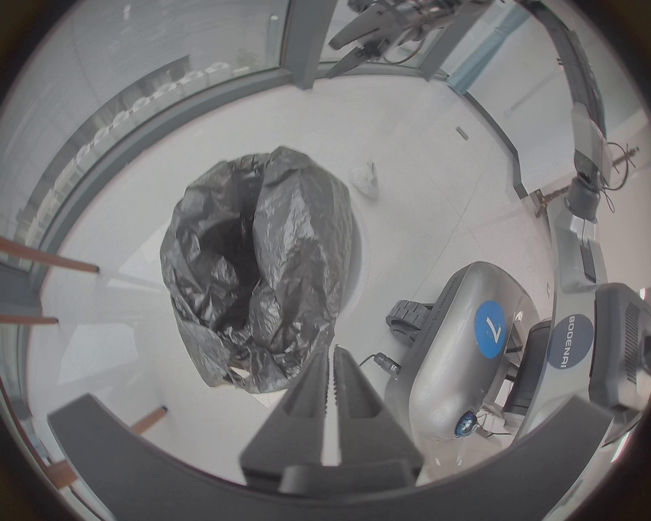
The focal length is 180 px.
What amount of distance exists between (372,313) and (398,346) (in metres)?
0.126

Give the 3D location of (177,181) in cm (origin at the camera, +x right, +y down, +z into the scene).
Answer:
(-41.3, -22.5, 37.4)

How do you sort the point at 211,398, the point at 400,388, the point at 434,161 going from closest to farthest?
the point at 400,388 < the point at 211,398 < the point at 434,161

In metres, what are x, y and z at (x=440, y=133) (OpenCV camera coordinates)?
(0.660, -0.737, 0.757)

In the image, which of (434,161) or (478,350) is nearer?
(478,350)

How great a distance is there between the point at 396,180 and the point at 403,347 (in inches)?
21.13

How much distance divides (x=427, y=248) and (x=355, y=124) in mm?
538

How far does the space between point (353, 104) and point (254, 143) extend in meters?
0.500

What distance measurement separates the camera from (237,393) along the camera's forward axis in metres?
0.317

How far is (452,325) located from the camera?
0.771ft

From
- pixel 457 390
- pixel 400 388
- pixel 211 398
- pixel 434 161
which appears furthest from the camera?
pixel 434 161

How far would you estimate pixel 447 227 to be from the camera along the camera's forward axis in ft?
1.901

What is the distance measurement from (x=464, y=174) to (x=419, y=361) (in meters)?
0.961

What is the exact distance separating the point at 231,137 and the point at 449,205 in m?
0.831

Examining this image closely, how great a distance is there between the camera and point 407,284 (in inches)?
18.95

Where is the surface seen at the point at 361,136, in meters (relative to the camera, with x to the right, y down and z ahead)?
(0.135, -0.467, 0.567)

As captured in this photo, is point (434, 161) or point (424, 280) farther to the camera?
point (434, 161)

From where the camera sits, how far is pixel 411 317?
342 mm

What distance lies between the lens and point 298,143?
19.35 inches

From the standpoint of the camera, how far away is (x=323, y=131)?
0.529m

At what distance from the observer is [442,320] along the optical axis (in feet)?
0.812

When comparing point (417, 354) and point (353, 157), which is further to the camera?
point (353, 157)

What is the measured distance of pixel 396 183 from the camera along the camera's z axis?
55.4 centimetres
